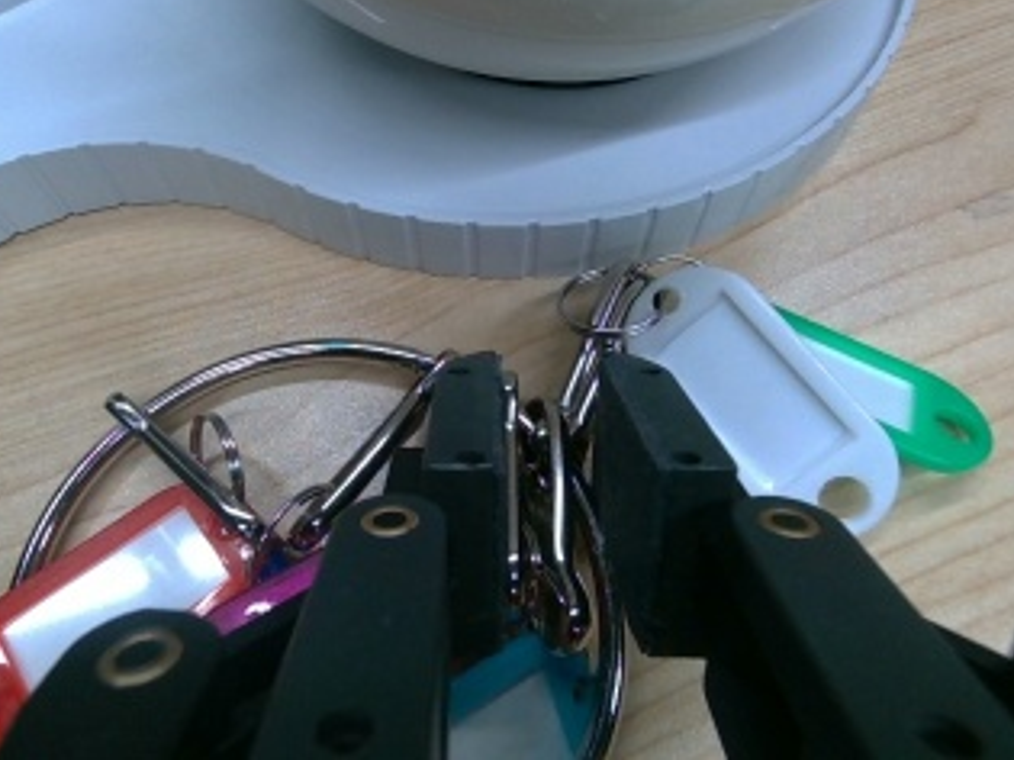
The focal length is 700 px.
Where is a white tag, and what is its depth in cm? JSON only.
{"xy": [809, 446], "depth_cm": 9.5}
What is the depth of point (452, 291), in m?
0.125
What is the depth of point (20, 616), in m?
0.094
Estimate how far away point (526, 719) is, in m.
0.092
